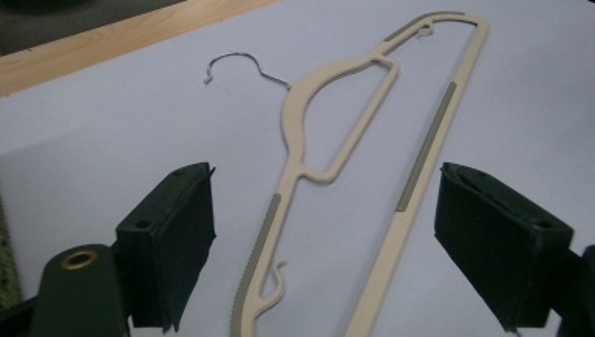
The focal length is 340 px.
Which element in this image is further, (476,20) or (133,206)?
(476,20)

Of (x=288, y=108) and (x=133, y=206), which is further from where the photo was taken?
(x=288, y=108)

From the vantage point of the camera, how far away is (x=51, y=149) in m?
0.240

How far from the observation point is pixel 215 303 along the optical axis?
184 mm

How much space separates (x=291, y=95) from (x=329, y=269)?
150mm

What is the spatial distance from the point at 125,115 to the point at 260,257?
16.2 centimetres

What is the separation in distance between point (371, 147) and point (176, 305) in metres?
0.206

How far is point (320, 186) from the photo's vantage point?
9.19 inches

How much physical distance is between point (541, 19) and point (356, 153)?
307 mm

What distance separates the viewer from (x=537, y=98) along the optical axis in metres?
0.299

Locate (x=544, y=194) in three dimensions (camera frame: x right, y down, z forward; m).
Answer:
(0.174, 0.018, 0.239)

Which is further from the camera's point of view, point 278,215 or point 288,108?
point 288,108

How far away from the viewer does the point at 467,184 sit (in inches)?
3.45

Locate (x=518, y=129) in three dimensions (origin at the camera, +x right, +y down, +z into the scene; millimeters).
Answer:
(181, -32, 276)

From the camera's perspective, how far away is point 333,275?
0.196 metres

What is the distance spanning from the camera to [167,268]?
6.9 centimetres

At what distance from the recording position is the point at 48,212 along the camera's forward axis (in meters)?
0.211
